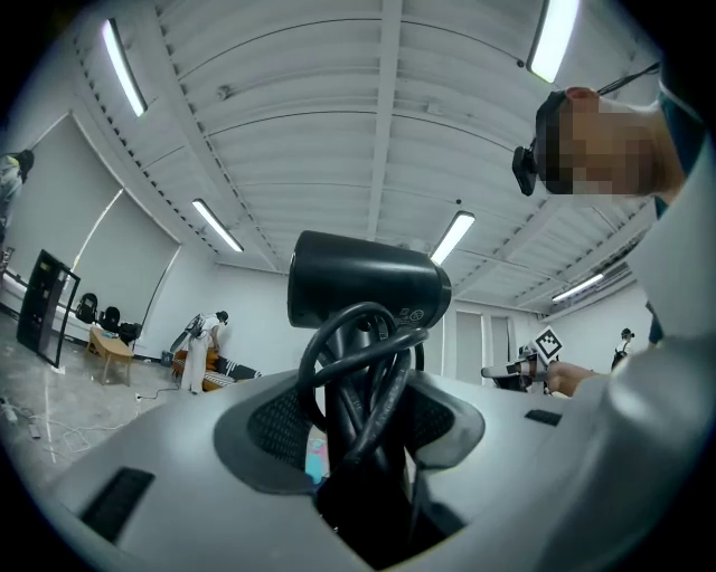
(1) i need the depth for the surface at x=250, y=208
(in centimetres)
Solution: approx. 214 cm
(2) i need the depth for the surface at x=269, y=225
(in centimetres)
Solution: approx. 246 cm
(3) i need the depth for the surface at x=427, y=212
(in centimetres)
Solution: approx. 182 cm
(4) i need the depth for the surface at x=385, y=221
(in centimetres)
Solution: approx. 209 cm
